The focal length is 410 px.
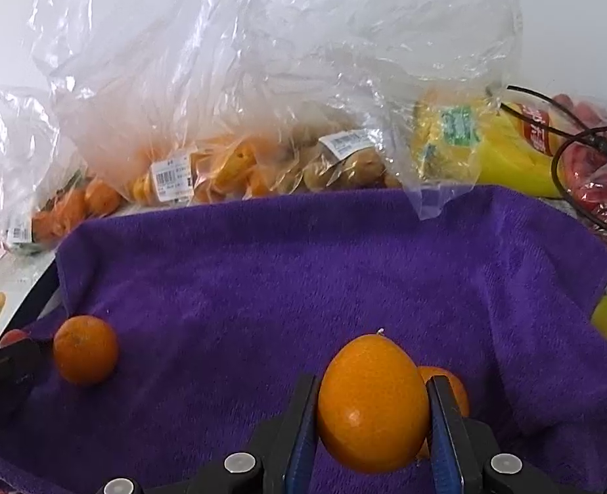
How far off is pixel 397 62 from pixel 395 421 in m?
0.214

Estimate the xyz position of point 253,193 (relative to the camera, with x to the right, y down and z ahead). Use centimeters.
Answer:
(-4.1, -4.3, 32.2)

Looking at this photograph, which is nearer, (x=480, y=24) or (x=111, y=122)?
(x=480, y=24)

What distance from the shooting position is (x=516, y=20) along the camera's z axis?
0.458ft

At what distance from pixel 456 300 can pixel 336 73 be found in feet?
0.510

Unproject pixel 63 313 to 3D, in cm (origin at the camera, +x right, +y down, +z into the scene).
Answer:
(-17.9, 4.3, 25.8)

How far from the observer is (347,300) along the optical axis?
22.0 cm

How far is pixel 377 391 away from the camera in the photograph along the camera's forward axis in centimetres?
9.6

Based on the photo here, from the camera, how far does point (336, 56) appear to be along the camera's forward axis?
0.234m

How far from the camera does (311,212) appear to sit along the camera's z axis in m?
0.255

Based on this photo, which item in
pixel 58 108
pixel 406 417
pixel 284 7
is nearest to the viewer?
pixel 406 417

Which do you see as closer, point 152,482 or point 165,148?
point 152,482

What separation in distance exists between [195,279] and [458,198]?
0.175 metres

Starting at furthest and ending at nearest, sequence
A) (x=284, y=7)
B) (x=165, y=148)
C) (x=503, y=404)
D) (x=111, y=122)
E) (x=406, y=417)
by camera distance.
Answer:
(x=165, y=148)
(x=111, y=122)
(x=284, y=7)
(x=503, y=404)
(x=406, y=417)

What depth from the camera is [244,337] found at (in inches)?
8.45

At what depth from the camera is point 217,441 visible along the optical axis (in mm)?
167

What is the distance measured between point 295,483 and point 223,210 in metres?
0.219

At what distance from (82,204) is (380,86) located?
32.2 cm

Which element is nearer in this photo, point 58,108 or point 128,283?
point 58,108

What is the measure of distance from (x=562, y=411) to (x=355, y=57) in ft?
0.731

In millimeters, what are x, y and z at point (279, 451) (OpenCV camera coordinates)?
(-6, 42, 77)

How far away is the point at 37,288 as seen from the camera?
259 mm

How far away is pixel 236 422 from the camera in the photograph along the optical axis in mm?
173
